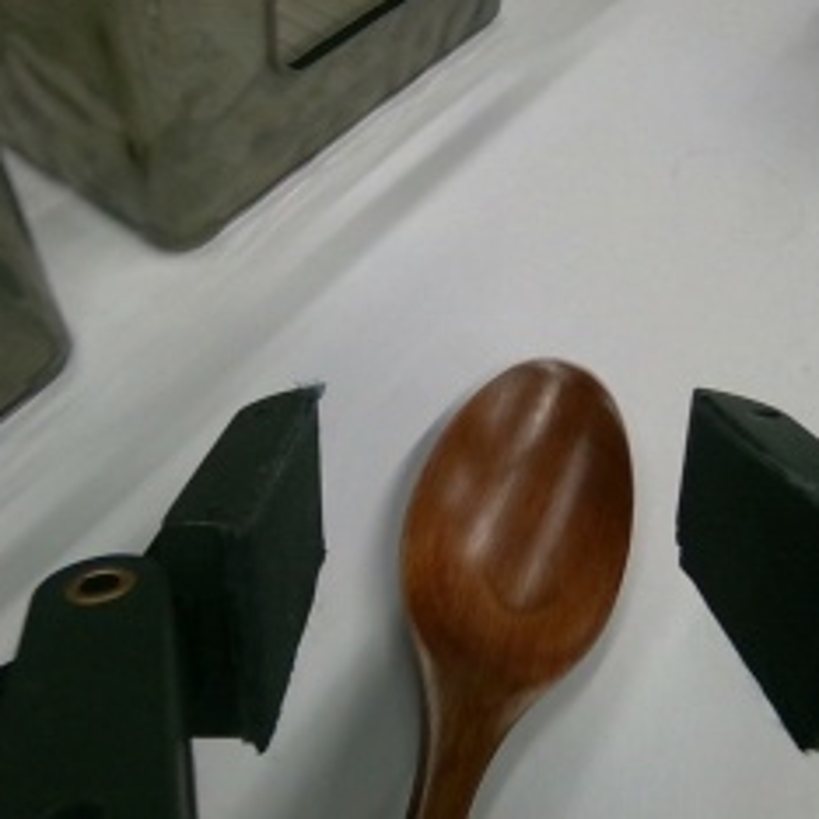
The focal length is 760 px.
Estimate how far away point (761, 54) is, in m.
0.267
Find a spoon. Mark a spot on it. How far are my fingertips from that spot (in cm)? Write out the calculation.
Where the fingertips would meet: at (502, 449), depth ≈ 11.4 cm
Spoon: at (523, 495), depth ≈ 14.0 cm
Forward = object depth - fingertip depth = 14.0 - 11.4 = 2.6 cm
Right of the fingertips ≈ 0.6 cm
Down from the fingertips ≈ 1.0 cm
Straight-line distance = √(forward² + right² + down²) = √(2.6² + 0.6² + 1.0²) = 2.8 cm
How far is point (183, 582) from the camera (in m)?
0.069
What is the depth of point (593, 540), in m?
0.139
